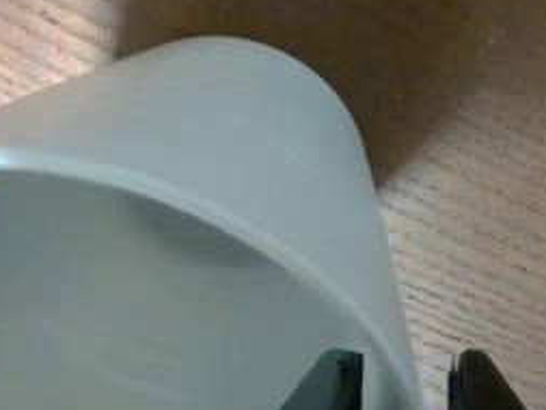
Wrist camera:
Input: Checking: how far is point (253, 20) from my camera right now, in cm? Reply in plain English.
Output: The distance between the camera and point (253, 20) comes out to 13.9 centimeters.
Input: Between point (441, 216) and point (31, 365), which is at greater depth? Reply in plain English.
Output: Between point (441, 216) and point (31, 365), the more distant from the lens is point (441, 216).
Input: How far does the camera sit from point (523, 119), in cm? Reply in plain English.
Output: The depth of point (523, 119) is 13.8 centimeters.
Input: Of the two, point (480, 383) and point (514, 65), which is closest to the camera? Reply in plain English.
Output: In this photo, of point (480, 383) and point (514, 65), the one closer to the camera is point (480, 383).
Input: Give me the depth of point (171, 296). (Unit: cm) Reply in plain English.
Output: In camera coordinates, point (171, 296) has a depth of 13.6 centimeters.
